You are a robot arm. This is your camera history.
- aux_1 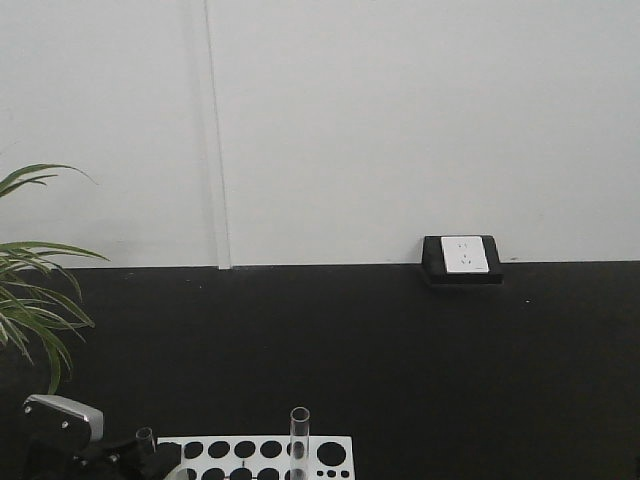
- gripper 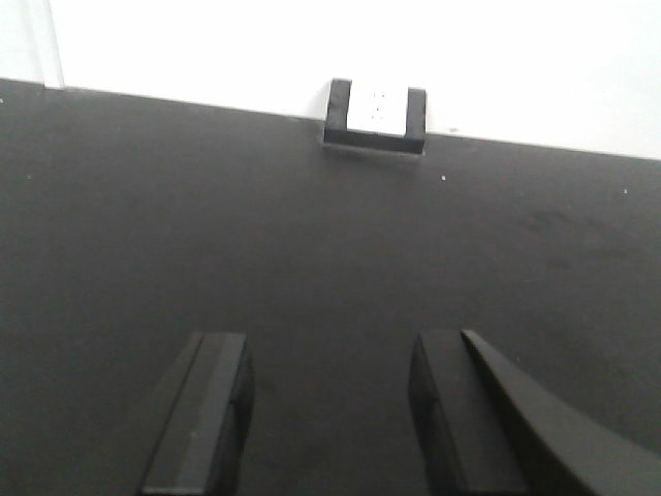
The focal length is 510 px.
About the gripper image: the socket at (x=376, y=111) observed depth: 758 mm
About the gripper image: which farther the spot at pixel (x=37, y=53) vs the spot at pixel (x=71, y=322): the spot at pixel (x=37, y=53)
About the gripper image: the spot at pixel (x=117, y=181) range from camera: 611 mm
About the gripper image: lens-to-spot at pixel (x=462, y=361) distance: 104 mm
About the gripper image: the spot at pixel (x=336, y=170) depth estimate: 695 mm
